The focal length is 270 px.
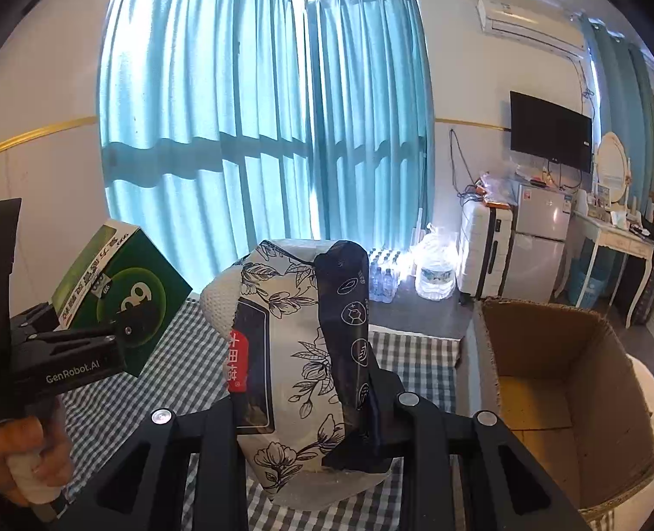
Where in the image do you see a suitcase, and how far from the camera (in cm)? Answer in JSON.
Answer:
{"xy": [485, 248], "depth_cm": 137.9}

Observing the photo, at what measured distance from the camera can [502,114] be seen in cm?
131.1

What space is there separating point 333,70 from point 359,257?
2173mm

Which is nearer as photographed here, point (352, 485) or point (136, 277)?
point (352, 485)

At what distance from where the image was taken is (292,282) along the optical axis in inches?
3.99

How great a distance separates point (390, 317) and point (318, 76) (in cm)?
182.6

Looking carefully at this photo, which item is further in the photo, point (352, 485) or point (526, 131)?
point (526, 131)

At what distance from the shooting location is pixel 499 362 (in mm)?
322

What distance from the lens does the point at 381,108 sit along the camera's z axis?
5.555ft

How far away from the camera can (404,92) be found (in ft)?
5.176

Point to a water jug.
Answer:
[433,265]

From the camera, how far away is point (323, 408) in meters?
0.076

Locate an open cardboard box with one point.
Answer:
(553, 379)

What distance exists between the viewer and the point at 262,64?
125.1cm

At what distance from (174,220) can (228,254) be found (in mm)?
361

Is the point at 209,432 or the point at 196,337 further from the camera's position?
the point at 196,337

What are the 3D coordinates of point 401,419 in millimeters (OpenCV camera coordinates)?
(24, 48, 72)

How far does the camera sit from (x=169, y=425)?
0.060 meters

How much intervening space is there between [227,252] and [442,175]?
4.860 ft

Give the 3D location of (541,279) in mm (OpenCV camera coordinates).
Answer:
(1367, 67, 1295)

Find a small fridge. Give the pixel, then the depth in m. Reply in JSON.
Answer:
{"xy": [540, 239], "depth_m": 1.217}
